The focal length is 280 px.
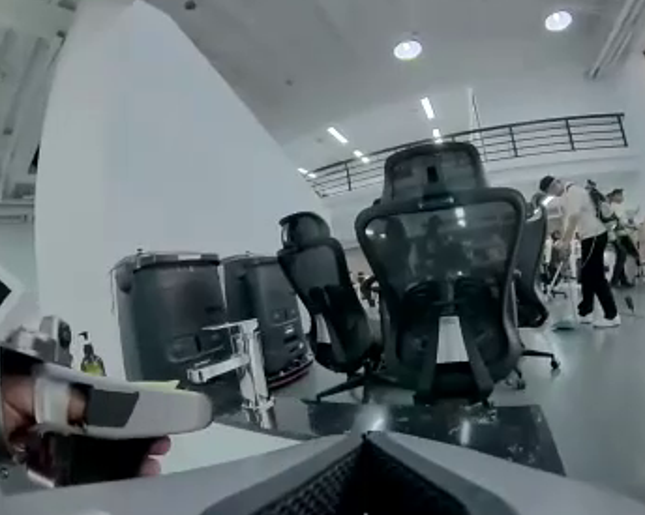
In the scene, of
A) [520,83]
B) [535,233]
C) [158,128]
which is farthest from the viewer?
[520,83]

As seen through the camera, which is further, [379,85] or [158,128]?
[379,85]

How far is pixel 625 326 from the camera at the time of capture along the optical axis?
1.689 metres

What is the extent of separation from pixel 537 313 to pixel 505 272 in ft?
3.218

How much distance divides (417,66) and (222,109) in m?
4.138

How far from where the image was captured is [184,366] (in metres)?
1.355

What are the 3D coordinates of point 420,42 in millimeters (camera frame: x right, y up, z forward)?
(1673, 4143, 4552)

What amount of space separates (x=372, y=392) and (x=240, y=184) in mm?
2304

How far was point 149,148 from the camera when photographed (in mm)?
1918

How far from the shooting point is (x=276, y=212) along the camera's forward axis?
3.263m

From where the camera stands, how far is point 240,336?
51.5cm

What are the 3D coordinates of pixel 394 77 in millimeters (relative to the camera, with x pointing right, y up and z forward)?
(1328, 3684, 5205)

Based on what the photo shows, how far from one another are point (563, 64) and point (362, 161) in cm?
473.6

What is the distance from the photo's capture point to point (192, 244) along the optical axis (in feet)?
6.850

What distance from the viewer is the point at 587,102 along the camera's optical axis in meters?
3.854

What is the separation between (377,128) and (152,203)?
5384mm

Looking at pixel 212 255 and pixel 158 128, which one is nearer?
pixel 212 255

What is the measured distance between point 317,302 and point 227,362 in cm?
96.8

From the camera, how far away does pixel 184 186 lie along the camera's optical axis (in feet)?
7.144

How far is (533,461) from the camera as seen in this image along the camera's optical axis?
0.202 m

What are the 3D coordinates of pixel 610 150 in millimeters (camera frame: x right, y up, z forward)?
(5428, 2349, 3722)

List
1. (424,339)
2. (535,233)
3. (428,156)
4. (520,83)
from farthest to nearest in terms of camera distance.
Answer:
(520,83) > (535,233) > (424,339) > (428,156)

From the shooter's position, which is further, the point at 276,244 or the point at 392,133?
the point at 392,133
